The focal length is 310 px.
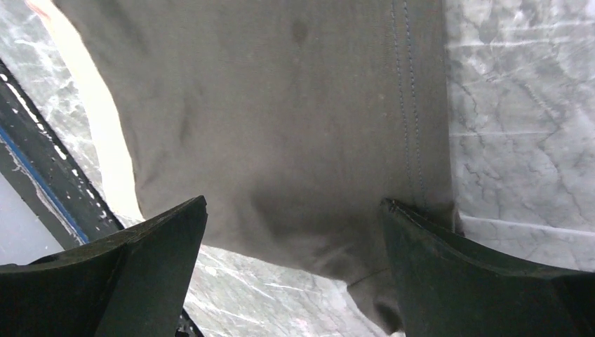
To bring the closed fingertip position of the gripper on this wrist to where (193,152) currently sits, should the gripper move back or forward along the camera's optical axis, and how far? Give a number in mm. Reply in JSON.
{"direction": "forward", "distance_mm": 32}

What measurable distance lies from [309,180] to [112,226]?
0.700 feet

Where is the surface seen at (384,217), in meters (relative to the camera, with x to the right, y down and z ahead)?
(0.038, 0.024, 0.141)

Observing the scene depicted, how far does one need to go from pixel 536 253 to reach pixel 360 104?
10.3 cm

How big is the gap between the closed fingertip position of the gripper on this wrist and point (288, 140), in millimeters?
33

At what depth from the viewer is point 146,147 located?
0.640 ft

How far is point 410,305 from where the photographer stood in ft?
0.353

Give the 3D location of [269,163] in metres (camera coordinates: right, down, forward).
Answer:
(-0.018, -0.002, 0.164)

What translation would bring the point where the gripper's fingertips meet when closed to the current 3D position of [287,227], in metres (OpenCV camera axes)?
(-0.004, 0.017, 0.030)

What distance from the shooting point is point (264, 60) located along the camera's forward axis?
14.0 centimetres

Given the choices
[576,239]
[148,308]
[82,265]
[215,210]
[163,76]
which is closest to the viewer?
[82,265]

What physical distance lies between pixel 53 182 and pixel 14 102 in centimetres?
7.4

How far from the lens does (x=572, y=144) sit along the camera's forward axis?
111 millimetres

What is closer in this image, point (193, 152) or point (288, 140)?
point (288, 140)

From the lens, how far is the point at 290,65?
0.450 ft

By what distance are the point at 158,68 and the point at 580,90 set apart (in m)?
0.187

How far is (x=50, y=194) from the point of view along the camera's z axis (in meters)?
0.287

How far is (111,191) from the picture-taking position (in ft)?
0.799

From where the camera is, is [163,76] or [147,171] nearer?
[163,76]

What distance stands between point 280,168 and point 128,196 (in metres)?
0.144

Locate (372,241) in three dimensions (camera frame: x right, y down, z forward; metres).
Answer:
(0.037, 0.040, 0.163)

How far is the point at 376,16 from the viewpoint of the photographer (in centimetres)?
11.6

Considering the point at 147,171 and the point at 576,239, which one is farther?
the point at 147,171

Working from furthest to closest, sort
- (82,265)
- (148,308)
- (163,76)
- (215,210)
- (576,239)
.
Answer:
1. (215,210)
2. (163,76)
3. (576,239)
4. (148,308)
5. (82,265)

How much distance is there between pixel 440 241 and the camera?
0.090m

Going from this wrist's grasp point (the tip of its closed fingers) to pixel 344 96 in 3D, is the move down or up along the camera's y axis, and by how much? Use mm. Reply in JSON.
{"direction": "up", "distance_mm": 50}

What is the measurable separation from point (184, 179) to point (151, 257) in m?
0.104
